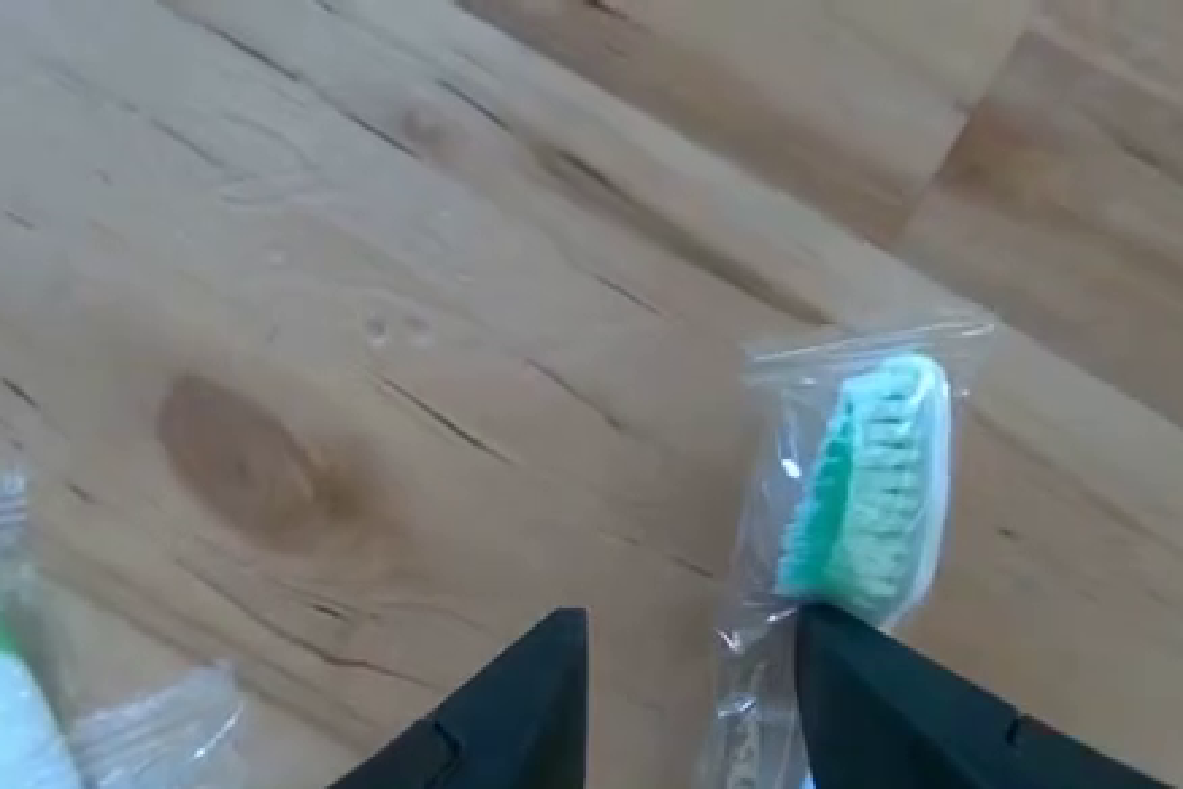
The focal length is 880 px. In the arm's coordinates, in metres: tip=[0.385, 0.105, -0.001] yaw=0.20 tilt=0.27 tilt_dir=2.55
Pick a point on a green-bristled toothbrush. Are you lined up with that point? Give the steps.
Green-bristled toothbrush: pixel (854, 485)
Going straight down, the gripper lands at: (710, 621)
Gap right in the picture ≈ 0.017 m
Gap up in the picture ≈ 0.019 m
Picture right, in the arm's axes = (cos(yaw), sin(yaw)) = (cos(0.20), sin(0.20)) = (0.980, 0.199)
Picture up, in the arm's axes = (-sin(yaw), cos(yaw)) = (-0.199, 0.980)
Move = gap right × picture right + gap up × picture up = 0.017 × (0.980, 0.199) + 0.019 × (-0.199, 0.980) = (0.013, 0.022) m
Goal = tip + move = (0.385, 0.105) + (0.013, 0.022) = (0.398, 0.127) m
Length of the move = √(0.013² + 0.022²) = 0.026 m
Lined up (within 0.02 m)? 0.026 ≥ 0.02, so no
